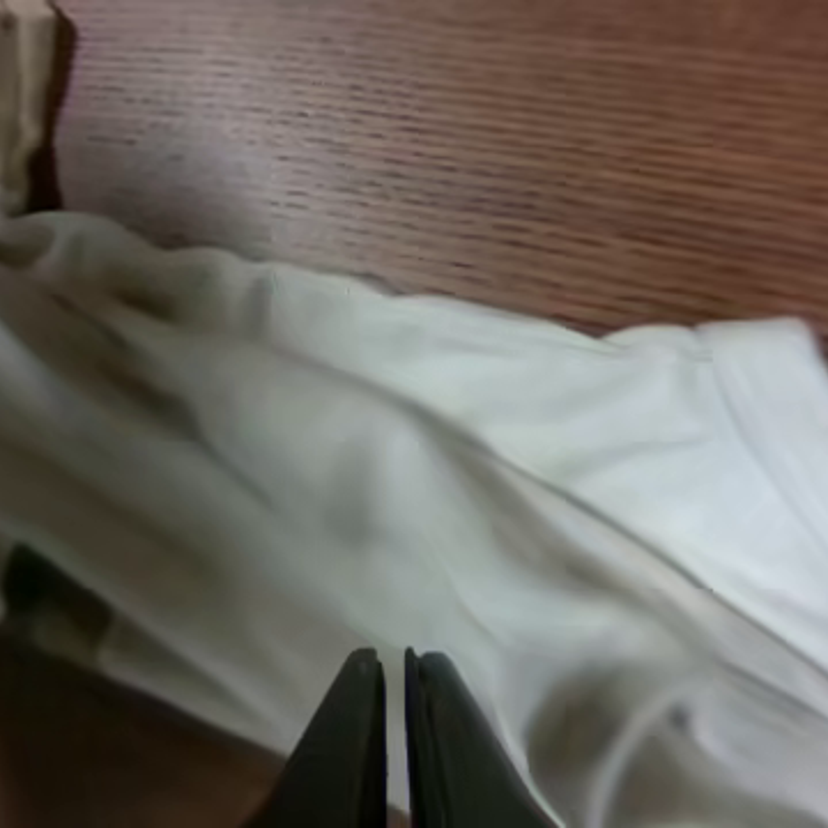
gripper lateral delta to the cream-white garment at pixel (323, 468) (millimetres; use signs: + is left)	18
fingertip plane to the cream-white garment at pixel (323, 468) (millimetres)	60
